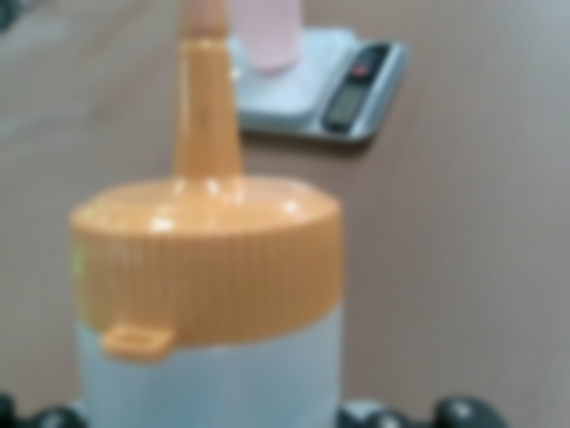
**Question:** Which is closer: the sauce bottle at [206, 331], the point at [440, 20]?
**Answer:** sauce bottle at [206, 331]

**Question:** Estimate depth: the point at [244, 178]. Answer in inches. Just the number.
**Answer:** 4

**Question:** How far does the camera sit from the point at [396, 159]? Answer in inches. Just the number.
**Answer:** 16

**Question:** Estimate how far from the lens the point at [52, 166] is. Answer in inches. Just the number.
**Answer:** 20

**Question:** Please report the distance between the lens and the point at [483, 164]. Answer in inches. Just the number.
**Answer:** 15

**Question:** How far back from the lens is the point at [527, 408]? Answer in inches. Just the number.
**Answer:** 11

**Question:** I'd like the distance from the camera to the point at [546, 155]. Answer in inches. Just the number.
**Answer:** 15

